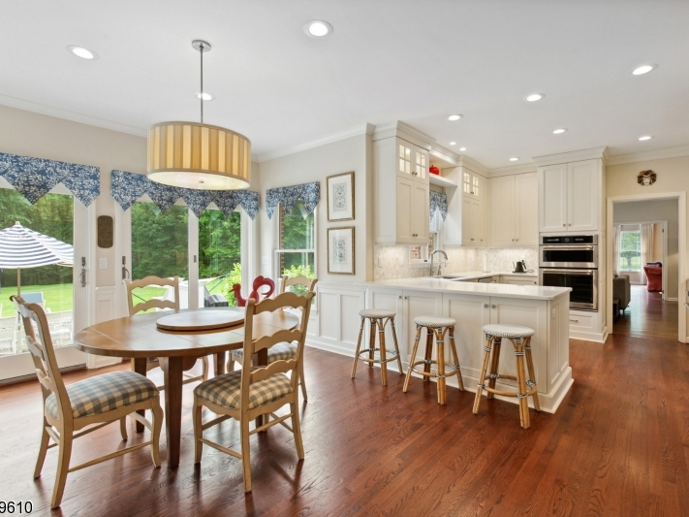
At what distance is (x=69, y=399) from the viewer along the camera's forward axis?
1.88 meters

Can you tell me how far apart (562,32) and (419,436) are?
2.80 m

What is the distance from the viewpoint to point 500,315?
124 inches

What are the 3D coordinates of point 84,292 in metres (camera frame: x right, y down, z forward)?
(-2.73, 0.36, 4.01)

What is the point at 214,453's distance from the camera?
2.32 meters

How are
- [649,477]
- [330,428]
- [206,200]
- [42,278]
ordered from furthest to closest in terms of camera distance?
[206,200] > [42,278] > [330,428] > [649,477]

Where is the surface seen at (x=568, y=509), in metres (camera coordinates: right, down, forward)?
(1.08, 1.21, 1.77)

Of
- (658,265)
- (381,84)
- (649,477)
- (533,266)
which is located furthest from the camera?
(658,265)

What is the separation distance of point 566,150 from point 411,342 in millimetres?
3591

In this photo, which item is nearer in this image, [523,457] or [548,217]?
[523,457]

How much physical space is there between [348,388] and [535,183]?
4.66m

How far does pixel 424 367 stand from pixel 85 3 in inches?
140

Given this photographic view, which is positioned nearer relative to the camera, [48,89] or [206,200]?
[48,89]

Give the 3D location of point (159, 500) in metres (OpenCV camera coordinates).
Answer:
(-0.91, 1.20, 1.88)

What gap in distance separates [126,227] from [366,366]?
3.11 m

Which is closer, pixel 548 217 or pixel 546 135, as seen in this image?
pixel 546 135

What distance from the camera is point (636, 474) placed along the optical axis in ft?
6.66

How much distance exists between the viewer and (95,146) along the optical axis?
161 inches

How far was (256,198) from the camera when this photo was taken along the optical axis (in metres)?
5.51

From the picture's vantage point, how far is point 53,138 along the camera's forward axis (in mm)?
3804

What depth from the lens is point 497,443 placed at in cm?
239

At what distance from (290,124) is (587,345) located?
463 cm

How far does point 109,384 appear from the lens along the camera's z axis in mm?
2064
